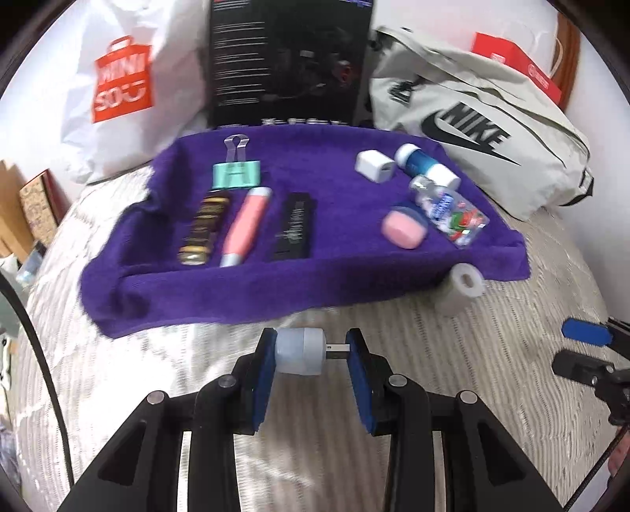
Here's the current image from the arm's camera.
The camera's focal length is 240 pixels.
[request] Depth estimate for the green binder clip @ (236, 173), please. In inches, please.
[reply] 8.2 inches
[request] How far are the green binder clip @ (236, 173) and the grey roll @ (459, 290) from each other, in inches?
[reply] 8.3 inches
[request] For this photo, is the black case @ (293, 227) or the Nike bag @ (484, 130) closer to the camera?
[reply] the black case
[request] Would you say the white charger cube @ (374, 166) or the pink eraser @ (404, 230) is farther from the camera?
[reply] the white charger cube
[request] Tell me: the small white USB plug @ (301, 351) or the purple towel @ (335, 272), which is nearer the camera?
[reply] the small white USB plug
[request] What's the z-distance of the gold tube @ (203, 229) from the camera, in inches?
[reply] 6.7 inches
